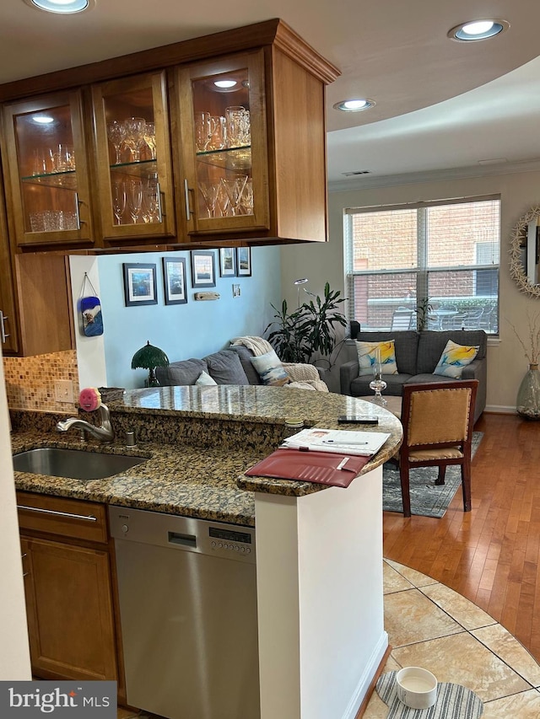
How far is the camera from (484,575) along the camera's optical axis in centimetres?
323

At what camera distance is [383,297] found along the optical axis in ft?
24.2

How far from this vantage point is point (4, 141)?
2480 mm

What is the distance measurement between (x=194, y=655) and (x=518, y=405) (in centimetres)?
540

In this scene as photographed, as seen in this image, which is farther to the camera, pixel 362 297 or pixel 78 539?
pixel 362 297

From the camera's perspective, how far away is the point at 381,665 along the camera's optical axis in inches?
98.7

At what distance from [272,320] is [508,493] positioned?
151 inches

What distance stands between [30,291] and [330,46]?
1605mm

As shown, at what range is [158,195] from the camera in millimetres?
2207

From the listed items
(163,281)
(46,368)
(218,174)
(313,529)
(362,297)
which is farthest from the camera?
(362,297)

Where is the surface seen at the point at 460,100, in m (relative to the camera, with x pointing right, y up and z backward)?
(1.25, 1.70, -3.92)

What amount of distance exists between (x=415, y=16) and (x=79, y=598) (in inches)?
91.3

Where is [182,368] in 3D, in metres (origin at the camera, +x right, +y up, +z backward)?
(-0.72, -0.08, -4.93)

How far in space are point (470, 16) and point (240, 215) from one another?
96 cm

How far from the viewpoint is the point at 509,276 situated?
6621 mm

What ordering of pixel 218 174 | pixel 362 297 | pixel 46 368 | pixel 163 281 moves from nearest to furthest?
pixel 218 174, pixel 46 368, pixel 163 281, pixel 362 297

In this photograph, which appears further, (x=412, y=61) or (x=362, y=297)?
(x=362, y=297)

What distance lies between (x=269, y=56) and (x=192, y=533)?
1589mm

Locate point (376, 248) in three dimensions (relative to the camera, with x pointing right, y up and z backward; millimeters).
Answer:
(1308, 1365, -7316)

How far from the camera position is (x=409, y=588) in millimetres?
3117

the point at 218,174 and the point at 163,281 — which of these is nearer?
the point at 218,174

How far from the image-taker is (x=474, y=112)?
424 cm

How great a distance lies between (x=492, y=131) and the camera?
193 inches
